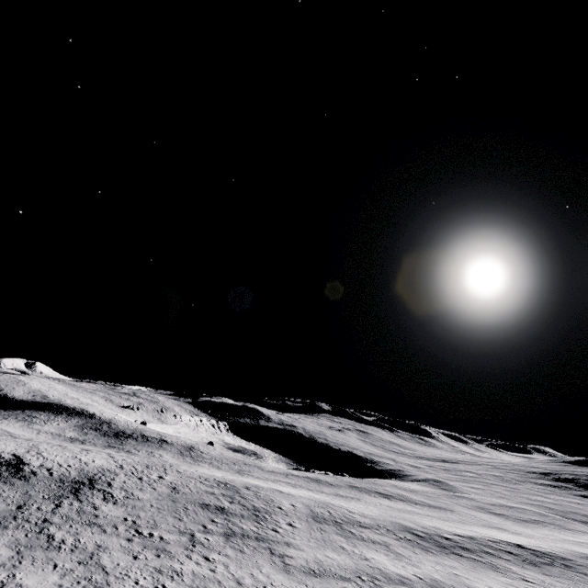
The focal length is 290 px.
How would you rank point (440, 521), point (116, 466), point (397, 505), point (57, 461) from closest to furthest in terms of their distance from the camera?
point (57, 461) → point (116, 466) → point (440, 521) → point (397, 505)

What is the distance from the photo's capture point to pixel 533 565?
31250 millimetres

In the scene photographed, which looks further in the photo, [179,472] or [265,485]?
[265,485]

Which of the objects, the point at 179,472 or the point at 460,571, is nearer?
the point at 460,571

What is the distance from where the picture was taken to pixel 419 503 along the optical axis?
68438 mm

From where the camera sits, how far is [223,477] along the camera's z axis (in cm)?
5084

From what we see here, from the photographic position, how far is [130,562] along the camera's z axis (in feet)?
64.1

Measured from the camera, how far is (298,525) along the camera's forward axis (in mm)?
32500

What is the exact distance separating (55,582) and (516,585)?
3516cm

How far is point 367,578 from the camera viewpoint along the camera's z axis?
2244 centimetres

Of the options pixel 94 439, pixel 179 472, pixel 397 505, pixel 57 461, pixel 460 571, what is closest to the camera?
pixel 460 571

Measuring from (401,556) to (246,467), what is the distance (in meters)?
58.4

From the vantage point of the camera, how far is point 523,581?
26922 mm

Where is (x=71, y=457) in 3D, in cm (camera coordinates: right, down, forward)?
(-3053, 2247, 4028)

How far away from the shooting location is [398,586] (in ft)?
71.4

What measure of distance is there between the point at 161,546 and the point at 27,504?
1372 cm

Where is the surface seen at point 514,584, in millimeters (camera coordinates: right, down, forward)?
(19341, 25453, 25734)

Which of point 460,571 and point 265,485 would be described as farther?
point 265,485

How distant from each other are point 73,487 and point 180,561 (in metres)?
19.1

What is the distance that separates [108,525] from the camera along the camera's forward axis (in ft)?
81.0

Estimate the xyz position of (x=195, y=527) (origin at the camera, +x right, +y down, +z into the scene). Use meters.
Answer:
(-9.11, 21.56, 27.11)

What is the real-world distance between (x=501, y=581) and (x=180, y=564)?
27.8 metres

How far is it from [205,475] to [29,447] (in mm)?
24743
